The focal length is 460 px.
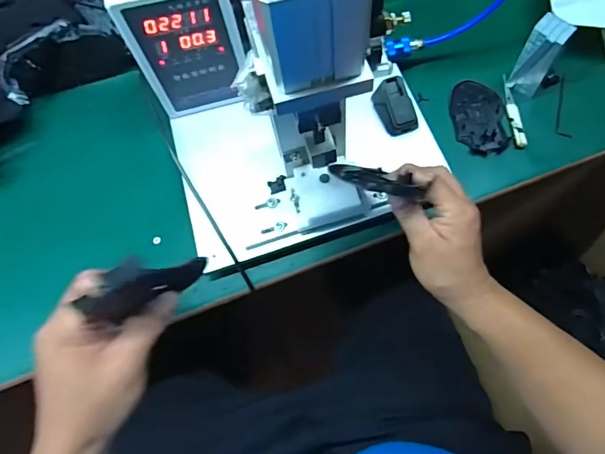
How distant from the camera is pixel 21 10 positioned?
63.3 centimetres

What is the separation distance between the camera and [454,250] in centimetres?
40.9

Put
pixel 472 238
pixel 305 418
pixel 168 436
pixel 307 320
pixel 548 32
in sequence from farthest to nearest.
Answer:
pixel 307 320, pixel 168 436, pixel 305 418, pixel 548 32, pixel 472 238

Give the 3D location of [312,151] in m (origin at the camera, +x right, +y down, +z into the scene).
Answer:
(0.012, -0.072, 0.426)

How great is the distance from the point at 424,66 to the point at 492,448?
516 millimetres

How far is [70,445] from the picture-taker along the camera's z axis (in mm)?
373

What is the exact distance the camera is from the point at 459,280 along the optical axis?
0.417 meters

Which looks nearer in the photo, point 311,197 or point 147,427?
point 311,197

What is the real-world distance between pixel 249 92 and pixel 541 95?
0.451m

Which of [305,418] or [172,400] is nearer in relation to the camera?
[305,418]

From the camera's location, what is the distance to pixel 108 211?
582mm

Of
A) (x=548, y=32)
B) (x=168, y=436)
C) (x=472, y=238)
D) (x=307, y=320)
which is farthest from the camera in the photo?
(x=307, y=320)

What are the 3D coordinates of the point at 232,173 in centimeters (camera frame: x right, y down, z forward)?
(-8.0, -6.8, 56.2)

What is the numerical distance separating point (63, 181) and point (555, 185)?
0.849 meters

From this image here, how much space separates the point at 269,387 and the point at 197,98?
2.593ft

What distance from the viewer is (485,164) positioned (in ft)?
1.820

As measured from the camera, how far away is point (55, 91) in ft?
2.065

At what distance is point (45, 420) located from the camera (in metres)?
0.377

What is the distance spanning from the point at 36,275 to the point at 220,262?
21.5cm

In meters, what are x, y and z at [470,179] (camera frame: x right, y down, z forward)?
(0.214, -0.061, 0.549)

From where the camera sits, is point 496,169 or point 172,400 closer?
point 496,169

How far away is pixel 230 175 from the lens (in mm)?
559

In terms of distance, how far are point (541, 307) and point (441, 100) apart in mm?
555
